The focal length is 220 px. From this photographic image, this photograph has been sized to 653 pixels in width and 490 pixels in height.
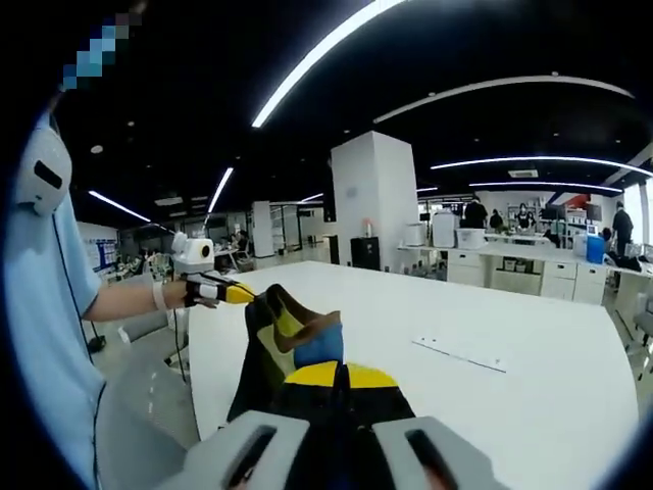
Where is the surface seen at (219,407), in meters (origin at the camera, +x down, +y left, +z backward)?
(0.299, 0.244, -0.319)

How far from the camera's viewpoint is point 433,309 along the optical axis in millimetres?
756

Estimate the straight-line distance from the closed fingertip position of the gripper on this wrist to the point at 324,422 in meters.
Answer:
0.07

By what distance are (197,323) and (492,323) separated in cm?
111.4

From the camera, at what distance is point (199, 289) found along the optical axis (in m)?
0.30

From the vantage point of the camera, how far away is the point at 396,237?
3.02 meters

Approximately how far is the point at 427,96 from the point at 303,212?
14.175ft

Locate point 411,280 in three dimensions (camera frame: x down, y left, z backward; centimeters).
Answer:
(10.0, -42.0, -118.7)

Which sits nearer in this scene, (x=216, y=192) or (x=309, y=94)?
(x=309, y=94)

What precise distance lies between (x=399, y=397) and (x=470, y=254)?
2.40 m

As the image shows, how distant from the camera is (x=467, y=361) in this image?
16.40 inches

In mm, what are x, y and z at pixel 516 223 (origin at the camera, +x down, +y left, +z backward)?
(-1022, -4569, -4061)

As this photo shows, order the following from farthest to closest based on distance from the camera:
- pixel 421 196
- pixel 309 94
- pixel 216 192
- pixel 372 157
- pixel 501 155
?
pixel 421 196, pixel 216 192, pixel 501 155, pixel 372 157, pixel 309 94

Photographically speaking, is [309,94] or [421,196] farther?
[421,196]

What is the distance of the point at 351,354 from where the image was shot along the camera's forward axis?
0.53 m

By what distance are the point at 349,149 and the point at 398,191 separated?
40.96 inches

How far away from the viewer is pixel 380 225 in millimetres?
2875

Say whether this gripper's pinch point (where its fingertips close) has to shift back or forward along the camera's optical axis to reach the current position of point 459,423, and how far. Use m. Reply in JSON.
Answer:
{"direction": "forward", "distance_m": 0.124}

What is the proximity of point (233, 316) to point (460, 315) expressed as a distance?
89.2 centimetres

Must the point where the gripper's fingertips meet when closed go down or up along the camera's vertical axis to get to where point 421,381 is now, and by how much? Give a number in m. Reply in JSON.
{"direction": "down", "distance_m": 0.201}

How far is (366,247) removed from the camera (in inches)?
112.67

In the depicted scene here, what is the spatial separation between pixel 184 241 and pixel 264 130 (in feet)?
10.63

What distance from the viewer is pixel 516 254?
5.601 ft

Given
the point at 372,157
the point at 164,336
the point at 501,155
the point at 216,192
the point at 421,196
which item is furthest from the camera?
the point at 421,196

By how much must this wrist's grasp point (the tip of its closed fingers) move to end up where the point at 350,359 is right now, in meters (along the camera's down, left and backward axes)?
(0.191, -0.019, -0.381)

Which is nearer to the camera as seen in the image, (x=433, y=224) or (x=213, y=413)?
(x=213, y=413)

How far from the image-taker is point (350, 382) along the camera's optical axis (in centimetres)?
8.8
